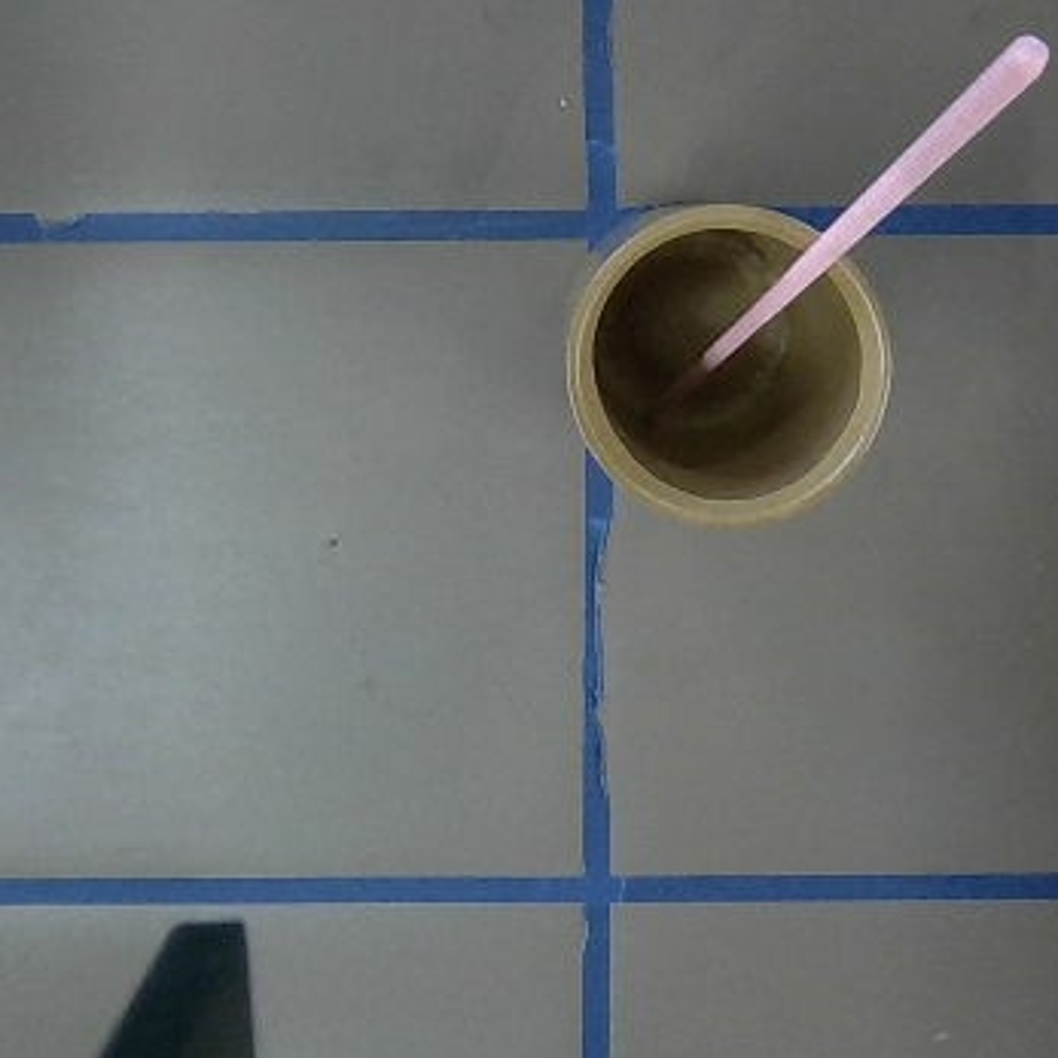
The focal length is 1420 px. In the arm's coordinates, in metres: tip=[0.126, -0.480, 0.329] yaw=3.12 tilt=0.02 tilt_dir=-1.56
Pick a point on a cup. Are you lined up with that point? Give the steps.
Cup: at (748, 449)
Where the gripper would land: (605, 513)
Error right in the picture ~ 0.043 m
Error up in the picture ~ 0.027 m
Picture right, in the arm's axes = (cos(yaw), sin(yaw)) = (cos(3.12), sin(3.12)) = (-1.000, 0.022)
Picture up, in the arm's axes = (-sin(yaw), cos(yaw)) = (-0.022, -1.000)
Move = error right * picture right + error up * picture up = 0.043 * (-1.000, 0.022) + 0.027 * (-0.022, -1.000) = (-0.044, -0.026) m
New position = tip + move = (0.126, -0.480) + (-0.044, -0.026) = (0.082, -0.506) m
Length of the move = sqrt((-0.044)**2 + (-0.026)**2) = 0.051 m
Lined up (within 0.02 m)? 0.051 >= 0.02, so no
